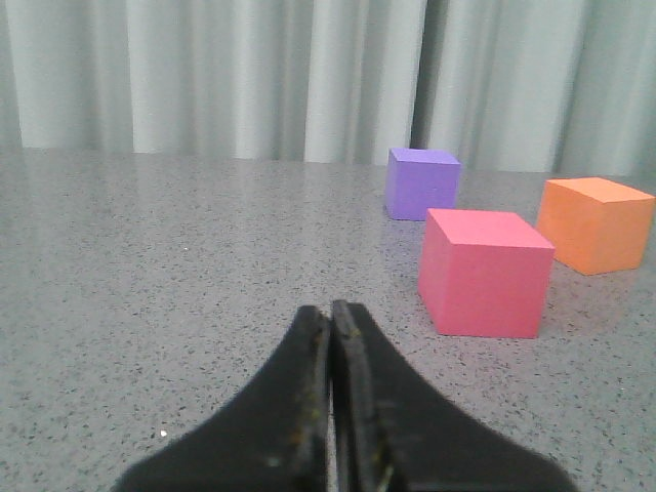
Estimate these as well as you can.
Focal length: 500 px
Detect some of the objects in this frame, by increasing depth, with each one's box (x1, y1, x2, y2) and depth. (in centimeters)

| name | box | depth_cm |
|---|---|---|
| pink block | [418, 209, 555, 338] | 29.1 |
| orange block | [536, 177, 656, 275] | 38.9 |
| purple block | [385, 148, 461, 220] | 48.3 |

